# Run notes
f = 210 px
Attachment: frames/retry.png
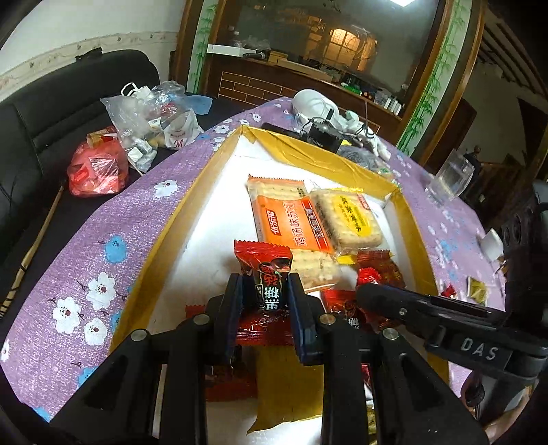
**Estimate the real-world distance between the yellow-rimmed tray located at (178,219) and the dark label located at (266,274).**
67 mm

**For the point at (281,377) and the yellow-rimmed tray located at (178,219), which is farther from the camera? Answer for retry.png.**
the yellow-rimmed tray located at (178,219)

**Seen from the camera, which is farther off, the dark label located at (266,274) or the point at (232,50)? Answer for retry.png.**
the point at (232,50)

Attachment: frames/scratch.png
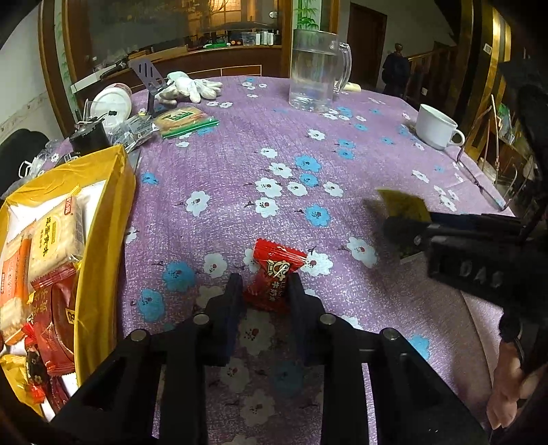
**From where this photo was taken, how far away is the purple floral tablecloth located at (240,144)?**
233 mm

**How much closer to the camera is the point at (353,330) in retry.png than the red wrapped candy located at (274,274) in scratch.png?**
46 mm

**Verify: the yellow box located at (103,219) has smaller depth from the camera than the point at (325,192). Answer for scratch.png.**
yep

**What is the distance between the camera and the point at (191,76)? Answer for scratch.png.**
810 mm

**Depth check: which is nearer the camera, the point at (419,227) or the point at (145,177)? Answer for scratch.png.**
the point at (419,227)

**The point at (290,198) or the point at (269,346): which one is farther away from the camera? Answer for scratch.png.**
the point at (290,198)

